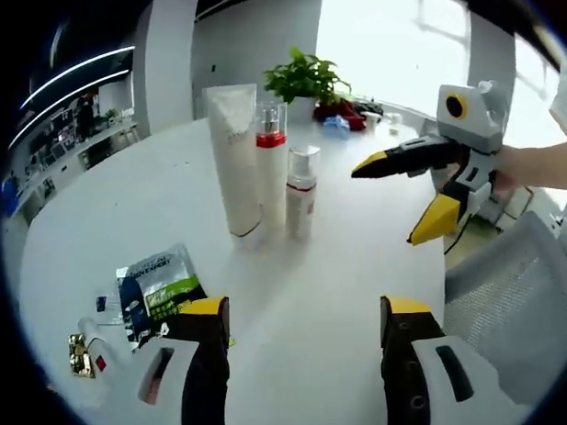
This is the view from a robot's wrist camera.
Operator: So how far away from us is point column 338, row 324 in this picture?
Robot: About 0.165 meters.
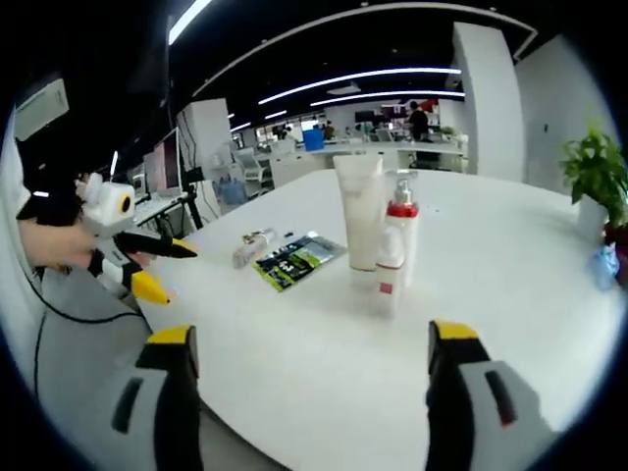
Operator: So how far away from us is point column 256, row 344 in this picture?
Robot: About 0.226 meters.
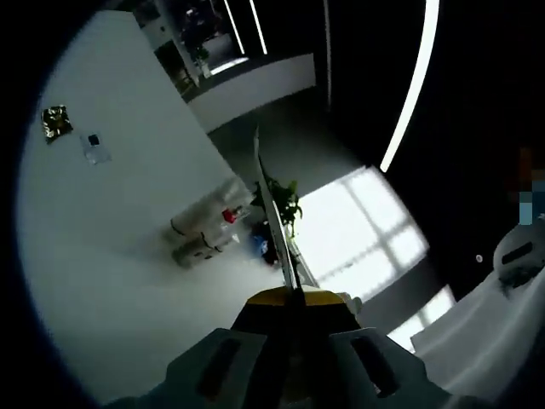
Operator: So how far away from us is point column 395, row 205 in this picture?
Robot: About 2.442 meters.
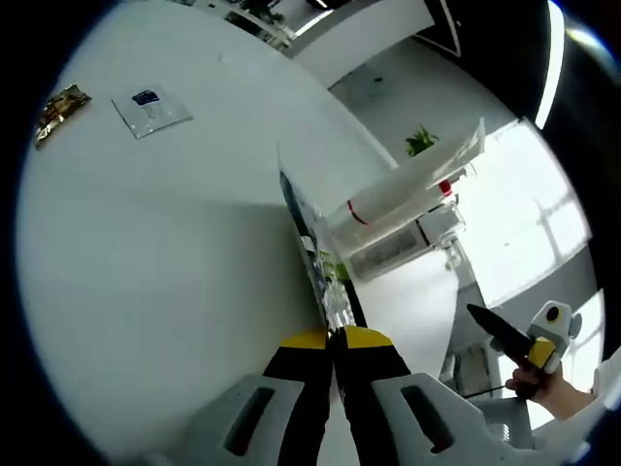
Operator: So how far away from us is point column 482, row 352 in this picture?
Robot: About 1.430 meters.
